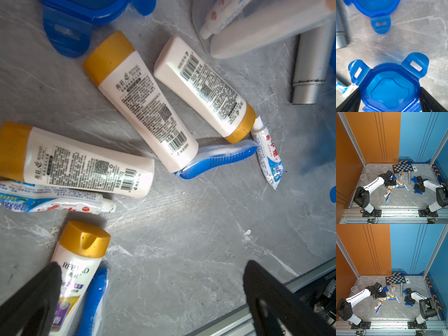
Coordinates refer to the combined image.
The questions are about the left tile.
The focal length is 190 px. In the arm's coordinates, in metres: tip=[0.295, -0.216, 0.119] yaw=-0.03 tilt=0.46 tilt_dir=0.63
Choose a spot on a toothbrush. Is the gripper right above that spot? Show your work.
Toothbrush: pixel (216, 157)
Spot straight below the gripper: (116, 199)
Gap right in the image ≈ 0.107 m
Gap up in the image ≈ 0.036 m
Image right, in the arm's axes = (cos(yaw), sin(yaw)) = (cos(-0.03), sin(-0.03)) = (1.000, -0.030)
Image up, in the arm's axes = (-sin(yaw), cos(yaw)) = (0.030, 1.000)
Move = gap right × image right + gap up × image up = 0.107 × (1.000, -0.030) + 0.036 × (0.030, 1.000) = (0.108, 0.033) m
Target = tip + move = (0.295, -0.216) + (0.108, 0.033) = (0.403, -0.183) m
Length of the move = √(0.108² + 0.033²) = 0.113 m
Lined up (within 0.02 m)? 0.113 ≥ 0.02, so no
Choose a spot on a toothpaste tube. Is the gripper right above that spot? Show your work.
Toothpaste tube: pixel (48, 199)
Spot straight below the gripper: (116, 199)
Gap right in the image ≈ -0.056 m
Gap up in the image ≈ 0.014 m
Image right, in the arm's axes = (cos(yaw), sin(yaw)) = (cos(-0.03), sin(-0.03)) = (1.000, -0.030)
Image up, in the arm's axes = (-sin(yaw), cos(yaw)) = (0.030, 1.000)
Move = gap right × image right + gap up × image up = -0.056 × (1.000, -0.030) + 0.014 × (0.030, 1.000) = (-0.056, 0.016) m
Target = tip + move = (0.295, -0.216) + (-0.056, 0.016) = (0.239, -0.200) m
Length of the move = √((-0.056)² + 0.016²) = 0.058 m
Lined up (within 0.02 m)? 0.058 ≥ 0.02, so no
